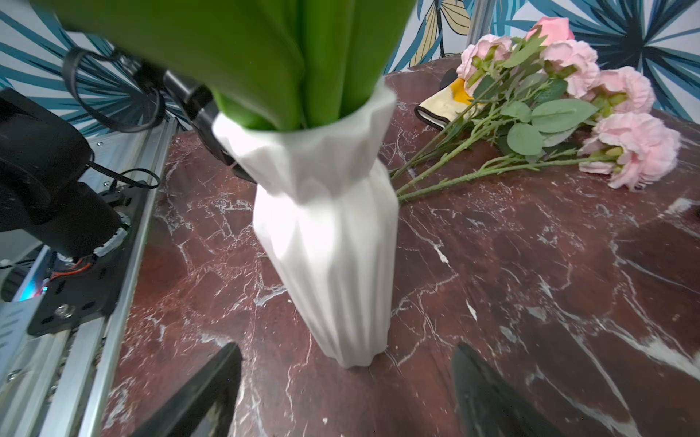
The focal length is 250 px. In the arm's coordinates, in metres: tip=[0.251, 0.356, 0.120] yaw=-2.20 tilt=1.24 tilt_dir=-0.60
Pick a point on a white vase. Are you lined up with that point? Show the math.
White vase: at (326, 204)
Where the gripper would land if it went straight down: (357, 408)
Gap right in the picture: about -0.002 m
Gap up in the picture: about 0.025 m
Picture right, in the arm's axes = (cos(yaw), sin(yaw)) = (cos(-2.20), sin(-2.20)) = (-0.589, -0.808)
Picture up, in the arm's axes = (-sin(yaw), cos(yaw)) = (0.808, -0.589)
Move = gap right * picture right + gap up * picture up = -0.002 * (-0.589, -0.808) + 0.025 * (0.808, -0.589) = (0.021, -0.013) m
Target = tip + move = (0.251, 0.356) + (0.021, -0.013) = (0.272, 0.343) m
Length of the move = sqrt(0.021^2 + (-0.013)^2) = 0.025 m
Lined up (within 0.02 m)? 0.025 >= 0.02, so no
